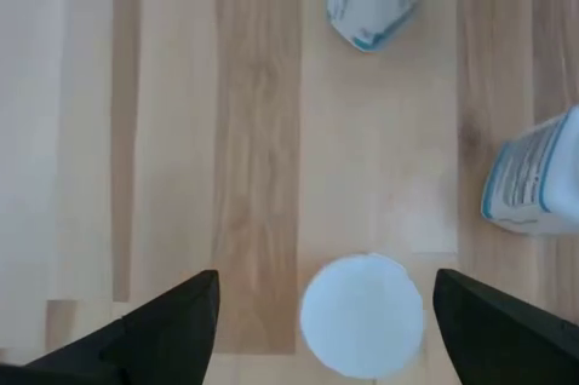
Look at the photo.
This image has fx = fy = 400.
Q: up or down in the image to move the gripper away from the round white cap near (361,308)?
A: up
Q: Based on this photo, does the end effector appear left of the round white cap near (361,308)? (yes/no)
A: yes
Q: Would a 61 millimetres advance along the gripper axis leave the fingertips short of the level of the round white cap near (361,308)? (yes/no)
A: no
